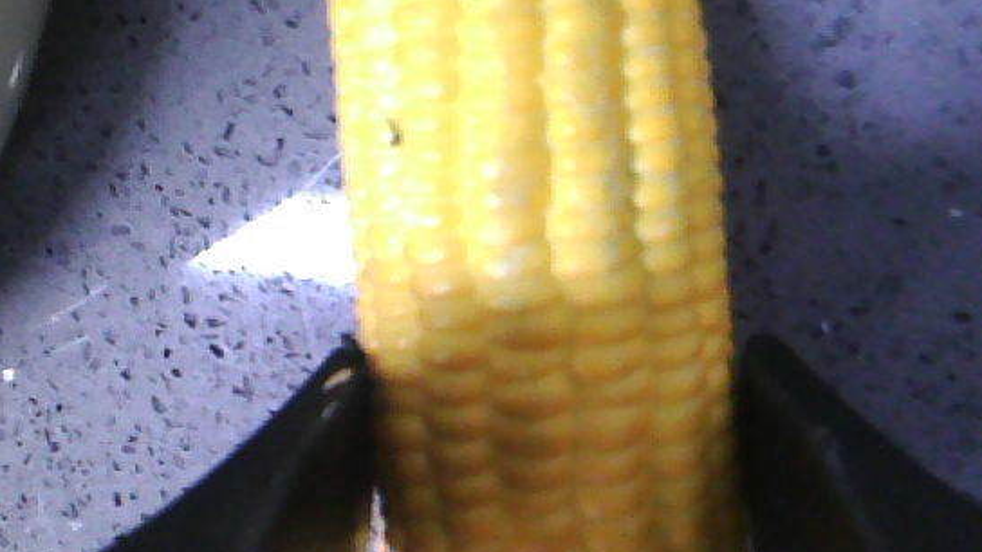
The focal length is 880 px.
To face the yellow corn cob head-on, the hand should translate 3 mm left and 41 mm up.
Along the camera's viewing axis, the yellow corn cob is 98 mm out.
